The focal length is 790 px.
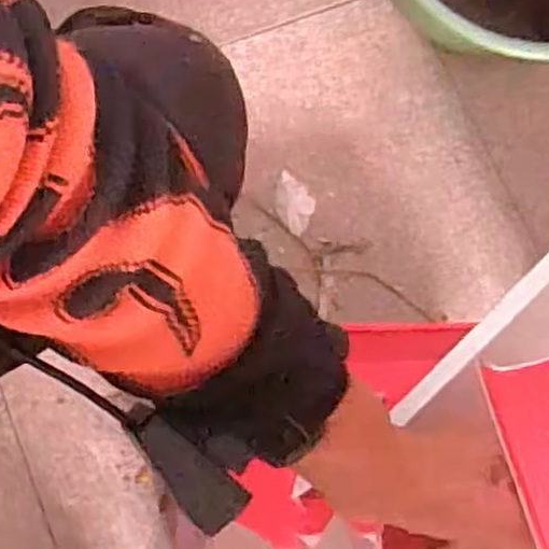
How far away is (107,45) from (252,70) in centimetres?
51.6

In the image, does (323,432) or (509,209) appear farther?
(509,209)

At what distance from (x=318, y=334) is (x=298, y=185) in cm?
48.4

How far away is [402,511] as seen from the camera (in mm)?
410

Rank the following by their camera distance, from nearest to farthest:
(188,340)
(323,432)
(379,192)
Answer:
(188,340) → (323,432) → (379,192)

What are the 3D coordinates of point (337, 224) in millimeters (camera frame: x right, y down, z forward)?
(67, -56, 875)

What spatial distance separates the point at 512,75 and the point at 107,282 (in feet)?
2.507

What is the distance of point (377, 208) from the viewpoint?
2.911 feet

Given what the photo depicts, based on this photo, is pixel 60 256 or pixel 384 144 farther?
pixel 384 144

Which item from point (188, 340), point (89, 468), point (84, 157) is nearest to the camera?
point (84, 157)

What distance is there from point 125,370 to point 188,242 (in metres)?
0.066

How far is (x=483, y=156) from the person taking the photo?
0.917 meters

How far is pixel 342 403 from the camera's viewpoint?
1.308 ft

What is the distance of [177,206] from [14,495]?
56.3 centimetres

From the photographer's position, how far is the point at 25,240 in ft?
0.916

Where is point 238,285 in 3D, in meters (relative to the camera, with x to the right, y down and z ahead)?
(-0.016, 0.004, 0.336)

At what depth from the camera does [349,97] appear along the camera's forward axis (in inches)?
35.12

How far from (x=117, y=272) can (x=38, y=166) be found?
0.190 ft

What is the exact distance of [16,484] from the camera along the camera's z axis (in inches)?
30.37

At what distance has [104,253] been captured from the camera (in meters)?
0.297

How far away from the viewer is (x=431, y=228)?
895 mm

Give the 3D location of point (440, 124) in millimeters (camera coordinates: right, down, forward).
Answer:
(187, -172, 915)

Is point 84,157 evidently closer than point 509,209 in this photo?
Yes
